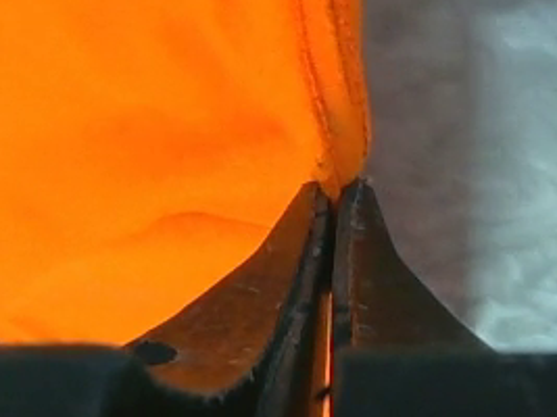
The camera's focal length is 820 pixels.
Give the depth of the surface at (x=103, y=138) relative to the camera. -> Approximately 9.1 in.
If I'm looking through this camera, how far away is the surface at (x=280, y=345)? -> Approximately 3.2 in.
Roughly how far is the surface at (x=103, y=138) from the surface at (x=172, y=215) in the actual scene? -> Approximately 1.2 in.
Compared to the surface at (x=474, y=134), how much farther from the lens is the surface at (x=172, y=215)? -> Approximately 2.1 in.
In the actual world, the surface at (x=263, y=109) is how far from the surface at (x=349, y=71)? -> Approximately 1.1 in.
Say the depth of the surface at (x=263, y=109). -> Approximately 7.9 in.
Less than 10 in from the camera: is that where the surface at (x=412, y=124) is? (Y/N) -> Y.
